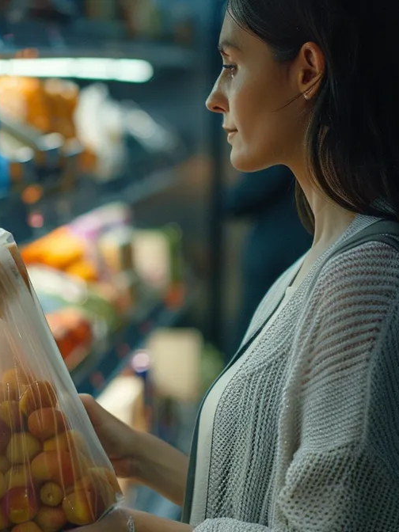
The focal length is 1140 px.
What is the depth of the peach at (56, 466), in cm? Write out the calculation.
Opposite edges: (29, 467), (77, 467)
Real span ≈ 5.4 cm
Span in pixels = 77 - 29 = 48 px
Distance from the camera = focal length * real span / span in pixels = 1140 * 5.4 / 48 = 128.2 cm
